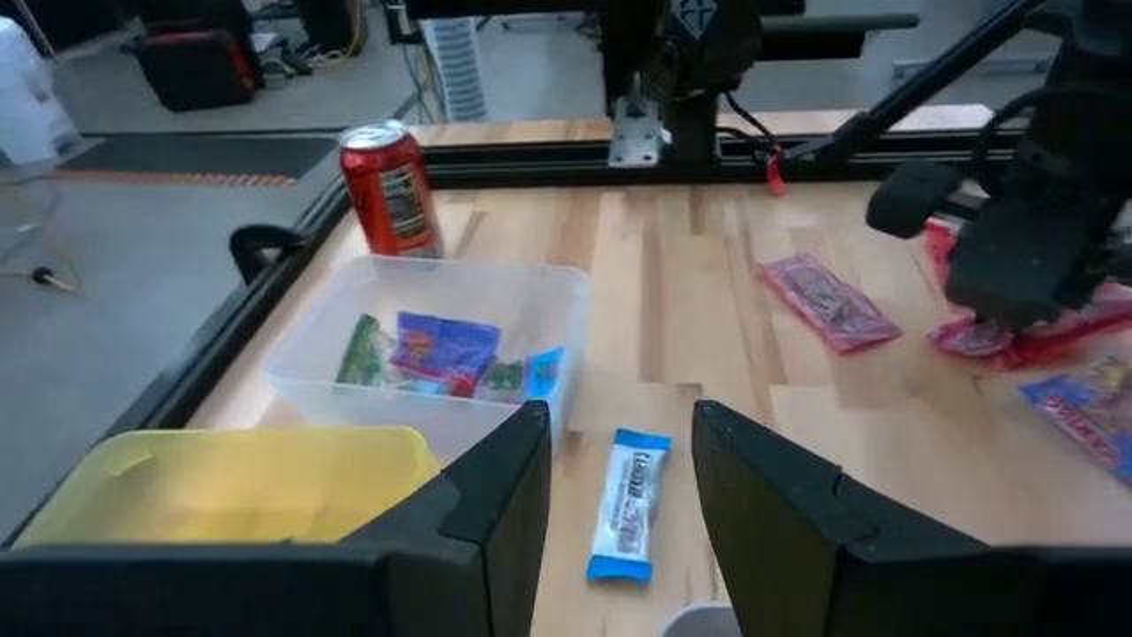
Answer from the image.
Compared with panning left, does panning the camera right carry less or more chance of the red candy packet near (835, 308) blocking the middle of the view?
More.

To pan the camera from the purple-blue packet near (446, 345) toward the red candy packet near (835, 308), which way should it turn, left or right?
Right.

